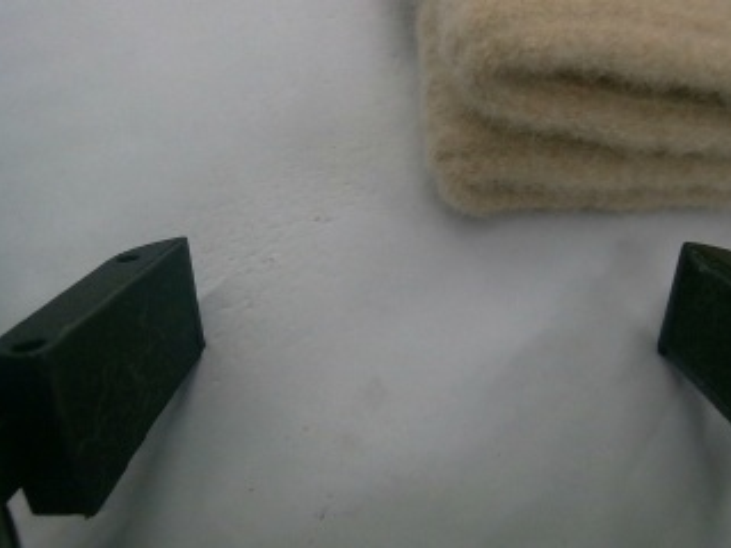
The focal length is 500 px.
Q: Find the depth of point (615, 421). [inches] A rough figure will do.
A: 4 in
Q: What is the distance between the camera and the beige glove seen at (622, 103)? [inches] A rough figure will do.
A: 3 in
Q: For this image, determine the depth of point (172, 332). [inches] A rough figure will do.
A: 3 in
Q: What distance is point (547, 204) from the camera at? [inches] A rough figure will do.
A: 4 in
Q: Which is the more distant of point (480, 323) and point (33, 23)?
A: point (33, 23)
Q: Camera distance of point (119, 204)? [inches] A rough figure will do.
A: 4 in
